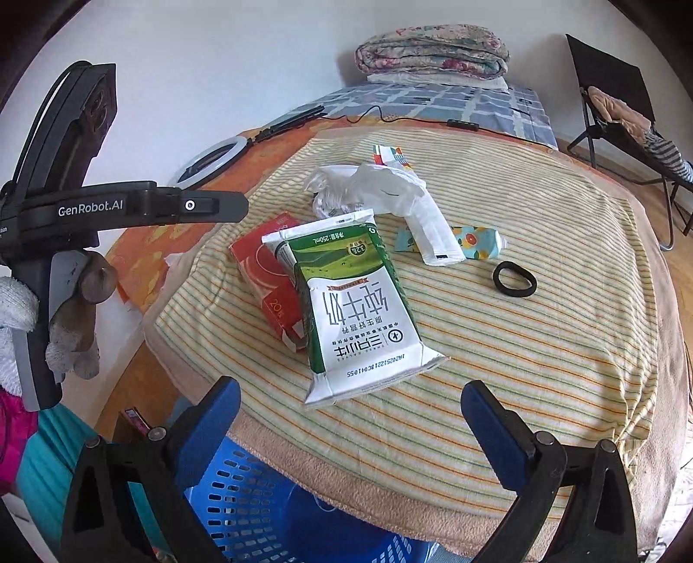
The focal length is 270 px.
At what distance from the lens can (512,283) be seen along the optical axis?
202mm

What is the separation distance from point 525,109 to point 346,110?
0.629 metres

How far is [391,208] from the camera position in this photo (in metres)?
0.227

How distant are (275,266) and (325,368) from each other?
0.403 feet

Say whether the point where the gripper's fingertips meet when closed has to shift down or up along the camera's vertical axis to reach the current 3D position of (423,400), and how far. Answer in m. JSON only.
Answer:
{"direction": "down", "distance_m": 0.032}

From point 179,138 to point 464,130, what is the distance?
81.7 cm

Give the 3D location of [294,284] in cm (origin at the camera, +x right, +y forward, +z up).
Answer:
(-4.3, 21.0, 1.3)

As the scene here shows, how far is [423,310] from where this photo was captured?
0.206 meters

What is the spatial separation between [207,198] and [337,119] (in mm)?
627

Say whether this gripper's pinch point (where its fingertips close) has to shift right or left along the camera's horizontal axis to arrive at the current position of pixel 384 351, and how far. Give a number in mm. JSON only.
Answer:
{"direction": "right", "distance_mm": 21}

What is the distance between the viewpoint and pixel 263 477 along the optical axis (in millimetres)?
319

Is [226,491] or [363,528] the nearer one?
[226,491]

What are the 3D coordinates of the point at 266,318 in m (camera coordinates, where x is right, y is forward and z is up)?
(-0.075, 0.236, -0.016)

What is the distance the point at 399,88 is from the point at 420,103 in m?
0.320

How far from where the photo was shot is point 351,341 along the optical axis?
0.165 meters

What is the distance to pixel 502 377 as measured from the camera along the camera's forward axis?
0.163m

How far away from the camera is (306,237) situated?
200 millimetres

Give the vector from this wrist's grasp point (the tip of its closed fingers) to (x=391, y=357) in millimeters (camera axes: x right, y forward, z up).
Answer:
(25, 31, 2)

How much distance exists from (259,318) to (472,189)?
284 mm

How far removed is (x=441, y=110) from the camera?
59.2cm

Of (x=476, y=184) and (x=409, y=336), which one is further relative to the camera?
(x=476, y=184)

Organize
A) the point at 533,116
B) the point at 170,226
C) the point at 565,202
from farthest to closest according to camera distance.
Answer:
the point at 533,116 > the point at 170,226 > the point at 565,202

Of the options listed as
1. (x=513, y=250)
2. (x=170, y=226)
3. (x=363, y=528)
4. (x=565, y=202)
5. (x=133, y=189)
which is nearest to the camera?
(x=133, y=189)

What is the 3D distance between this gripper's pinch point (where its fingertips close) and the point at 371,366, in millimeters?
31

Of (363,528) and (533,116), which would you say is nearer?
(363,528)

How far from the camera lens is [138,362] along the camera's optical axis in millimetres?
670

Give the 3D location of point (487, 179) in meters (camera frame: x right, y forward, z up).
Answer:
(0.182, 0.289, 0.160)
